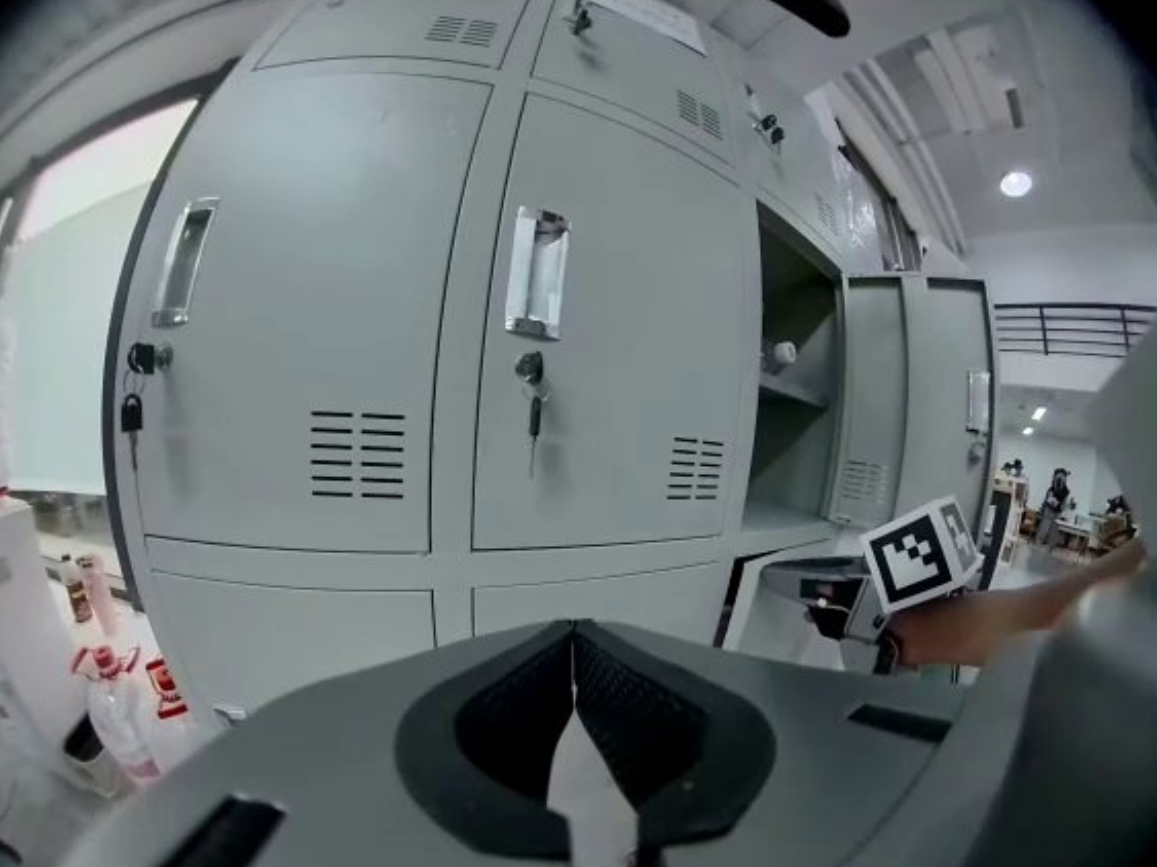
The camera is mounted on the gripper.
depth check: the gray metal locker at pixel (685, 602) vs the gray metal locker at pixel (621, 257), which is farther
The gray metal locker at pixel (685, 602)
